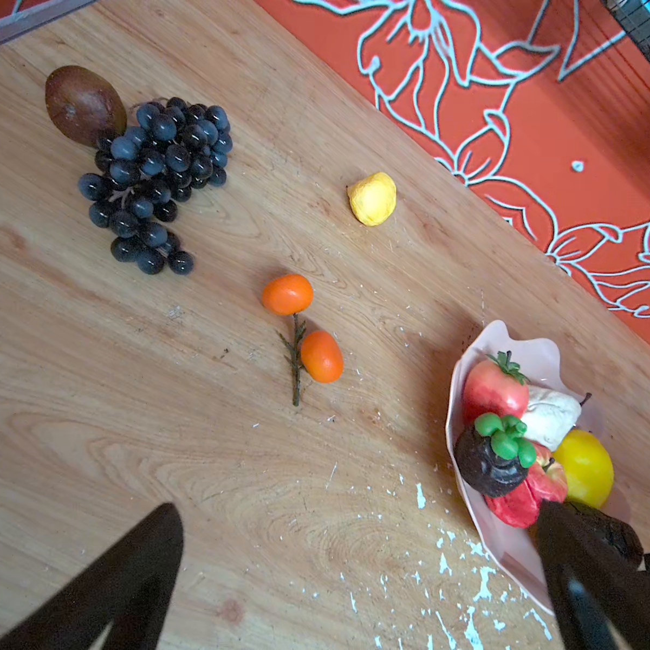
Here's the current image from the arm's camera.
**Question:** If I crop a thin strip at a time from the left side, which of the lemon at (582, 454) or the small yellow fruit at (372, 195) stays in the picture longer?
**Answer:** The lemon.

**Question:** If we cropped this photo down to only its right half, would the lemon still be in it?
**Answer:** Yes.

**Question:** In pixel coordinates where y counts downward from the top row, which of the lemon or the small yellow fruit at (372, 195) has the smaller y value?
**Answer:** The small yellow fruit.

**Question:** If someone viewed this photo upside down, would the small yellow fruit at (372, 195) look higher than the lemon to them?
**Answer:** No.

